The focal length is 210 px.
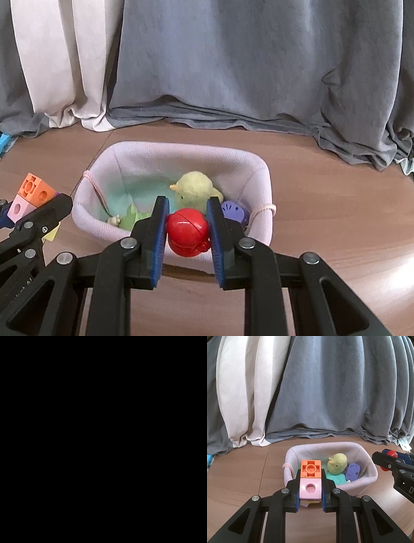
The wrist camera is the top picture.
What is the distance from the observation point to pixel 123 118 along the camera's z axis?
0.52 meters

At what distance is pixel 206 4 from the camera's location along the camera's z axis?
317mm

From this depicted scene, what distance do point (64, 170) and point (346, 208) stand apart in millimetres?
600

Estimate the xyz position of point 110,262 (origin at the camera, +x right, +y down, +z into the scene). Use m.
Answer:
(-0.033, 0.034, 0.063)

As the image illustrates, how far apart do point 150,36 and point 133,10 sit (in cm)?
6.0

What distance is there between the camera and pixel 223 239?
80 mm

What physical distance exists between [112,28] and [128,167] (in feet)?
0.94

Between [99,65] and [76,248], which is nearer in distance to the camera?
[76,248]

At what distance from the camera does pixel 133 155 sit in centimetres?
29.3

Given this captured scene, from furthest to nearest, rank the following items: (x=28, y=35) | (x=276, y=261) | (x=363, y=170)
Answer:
(x=363, y=170) → (x=28, y=35) → (x=276, y=261)

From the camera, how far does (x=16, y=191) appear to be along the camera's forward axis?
13.73 inches

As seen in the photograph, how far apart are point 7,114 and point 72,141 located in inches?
11.21

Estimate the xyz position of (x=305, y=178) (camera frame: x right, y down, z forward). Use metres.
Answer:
(0.201, 0.024, 0.399)

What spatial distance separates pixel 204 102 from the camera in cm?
47.8

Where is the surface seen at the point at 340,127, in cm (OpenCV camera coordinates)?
(31.2, -8.4, 41.4)

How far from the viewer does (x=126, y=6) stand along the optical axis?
27.2cm

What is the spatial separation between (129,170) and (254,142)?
0.29 meters

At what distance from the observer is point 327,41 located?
31.9 cm

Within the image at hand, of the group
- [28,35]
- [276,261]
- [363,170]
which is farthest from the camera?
[363,170]

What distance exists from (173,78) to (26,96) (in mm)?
504

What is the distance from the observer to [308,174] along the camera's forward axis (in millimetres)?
406

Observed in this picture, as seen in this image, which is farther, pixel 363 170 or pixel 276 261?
pixel 363 170

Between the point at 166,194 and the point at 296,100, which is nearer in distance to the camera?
the point at 166,194
